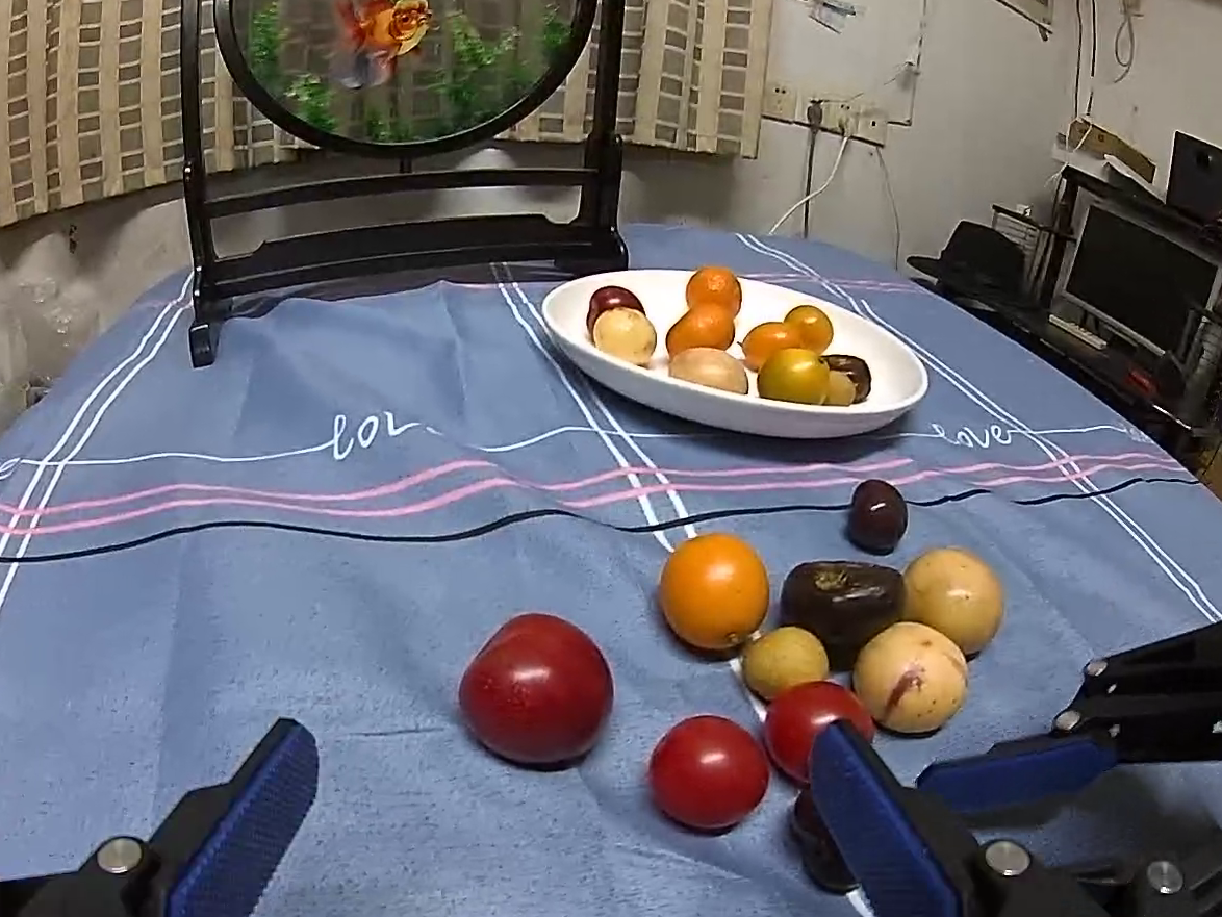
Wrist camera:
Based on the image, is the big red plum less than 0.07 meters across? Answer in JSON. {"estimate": true}
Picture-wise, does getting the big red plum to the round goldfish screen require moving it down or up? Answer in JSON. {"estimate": "up"}
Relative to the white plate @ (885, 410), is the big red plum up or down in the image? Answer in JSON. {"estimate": "down"}
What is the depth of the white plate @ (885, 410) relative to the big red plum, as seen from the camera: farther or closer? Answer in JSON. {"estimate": "farther"}
